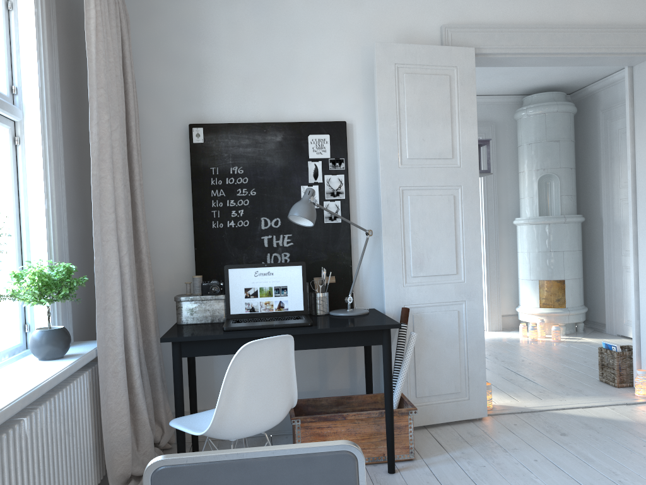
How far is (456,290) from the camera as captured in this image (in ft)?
11.4

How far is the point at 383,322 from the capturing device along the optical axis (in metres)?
2.83

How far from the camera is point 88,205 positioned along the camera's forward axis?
3066mm

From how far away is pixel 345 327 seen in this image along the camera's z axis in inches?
107

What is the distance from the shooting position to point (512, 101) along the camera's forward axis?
6.71m

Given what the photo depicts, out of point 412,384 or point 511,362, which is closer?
point 412,384

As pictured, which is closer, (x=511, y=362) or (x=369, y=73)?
(x=369, y=73)

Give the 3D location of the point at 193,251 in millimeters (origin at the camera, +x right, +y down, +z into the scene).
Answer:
(-784, -7, 3399)

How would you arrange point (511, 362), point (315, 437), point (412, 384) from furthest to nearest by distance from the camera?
1. point (511, 362)
2. point (412, 384)
3. point (315, 437)

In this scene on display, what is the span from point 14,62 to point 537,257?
5475 mm

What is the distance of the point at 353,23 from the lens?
3.48 m

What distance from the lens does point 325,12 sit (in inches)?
136

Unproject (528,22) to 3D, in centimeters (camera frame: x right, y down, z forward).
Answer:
(133, -149, 361)

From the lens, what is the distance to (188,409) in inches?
134

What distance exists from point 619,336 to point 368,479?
4505 millimetres

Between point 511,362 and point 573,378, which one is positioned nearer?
point 573,378

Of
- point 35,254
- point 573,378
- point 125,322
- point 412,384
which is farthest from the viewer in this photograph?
point 573,378

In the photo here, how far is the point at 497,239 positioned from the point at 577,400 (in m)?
3.13

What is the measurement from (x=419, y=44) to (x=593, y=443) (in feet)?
8.24

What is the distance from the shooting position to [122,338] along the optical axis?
2.61m

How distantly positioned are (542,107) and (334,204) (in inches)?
153

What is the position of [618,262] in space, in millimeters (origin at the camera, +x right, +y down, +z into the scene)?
(3193, 104, 6043)

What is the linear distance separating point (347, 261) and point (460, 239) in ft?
2.38
